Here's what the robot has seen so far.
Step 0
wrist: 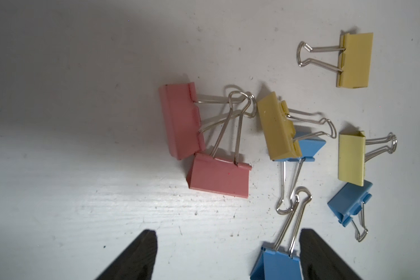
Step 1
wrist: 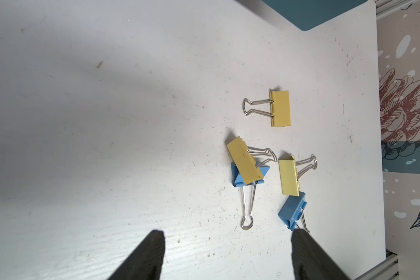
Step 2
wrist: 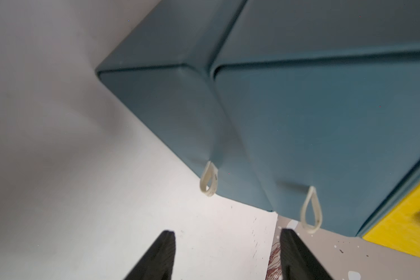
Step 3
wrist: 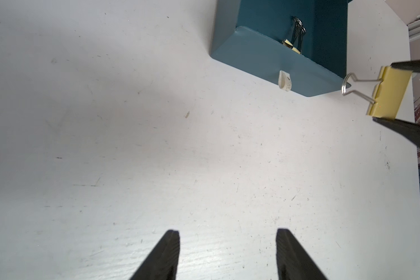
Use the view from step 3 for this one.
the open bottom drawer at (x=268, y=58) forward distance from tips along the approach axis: 16.5 centimeters
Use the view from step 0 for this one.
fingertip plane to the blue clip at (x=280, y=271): 4.4 centimeters
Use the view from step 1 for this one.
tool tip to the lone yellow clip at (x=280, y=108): 22.3 centimeters
